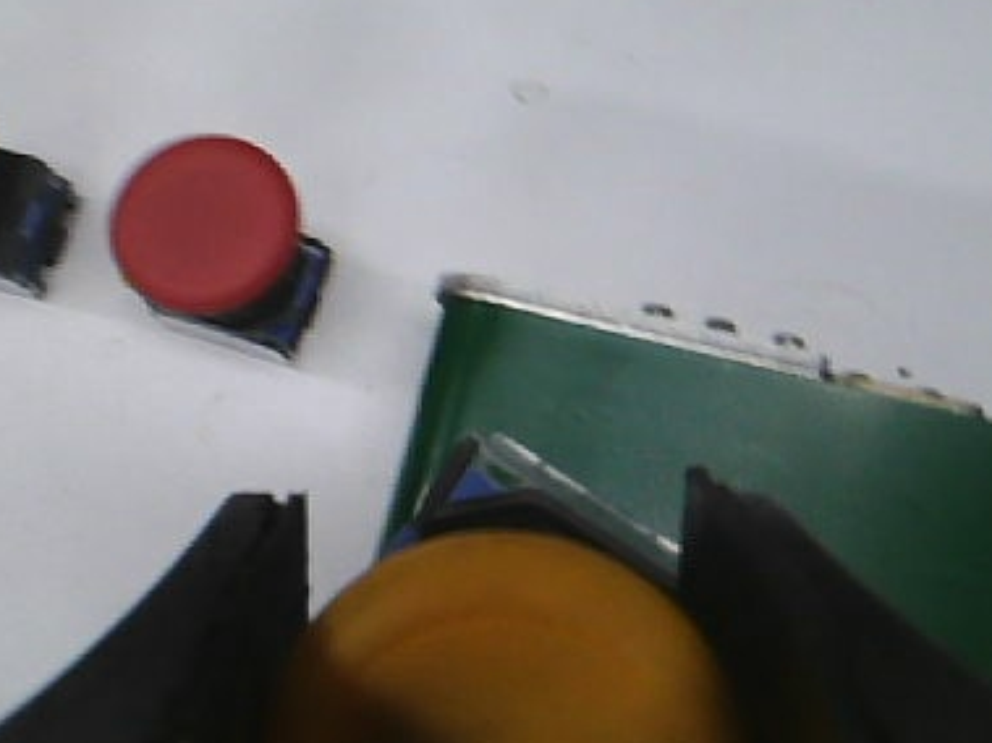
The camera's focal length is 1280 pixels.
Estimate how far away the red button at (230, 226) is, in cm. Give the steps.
Actual size ≈ 3.6 cm
Endpoints: (113, 226), (297, 226)
Apparent size = 297 - 113 = 184 px
Distance from the camera = focal length · actual size / apparent size = 1280 · 3.6 / 184 = 25.0 cm
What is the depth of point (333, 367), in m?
0.326
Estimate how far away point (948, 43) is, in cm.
35.6
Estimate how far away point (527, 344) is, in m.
0.259
